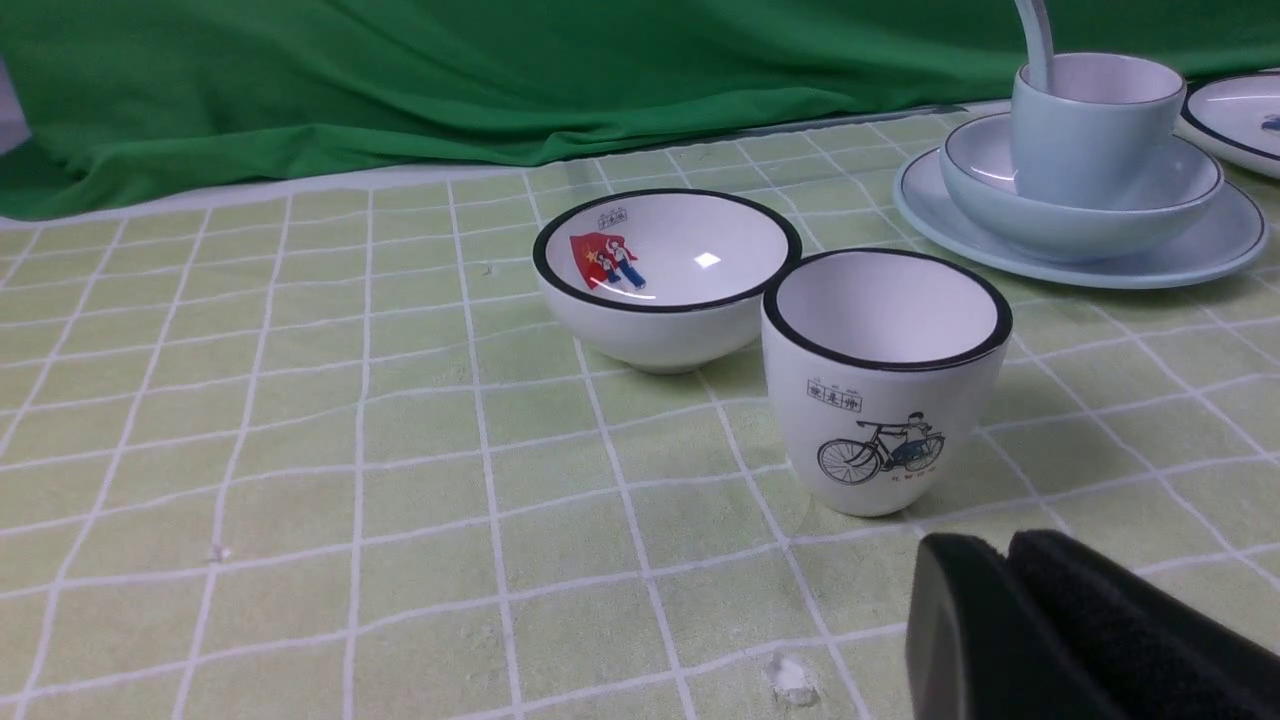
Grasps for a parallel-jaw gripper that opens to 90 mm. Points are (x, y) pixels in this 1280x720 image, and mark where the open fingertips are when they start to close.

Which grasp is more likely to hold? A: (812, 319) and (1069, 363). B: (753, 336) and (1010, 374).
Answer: B

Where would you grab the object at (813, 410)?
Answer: [[739, 359], [1016, 397]]

